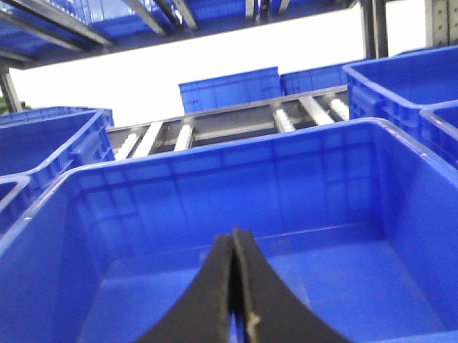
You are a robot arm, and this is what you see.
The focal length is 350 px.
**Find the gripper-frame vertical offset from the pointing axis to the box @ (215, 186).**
Down 4.9 in.

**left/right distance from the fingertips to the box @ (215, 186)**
Left 0.7 in.

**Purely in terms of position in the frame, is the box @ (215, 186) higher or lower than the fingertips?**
Higher.

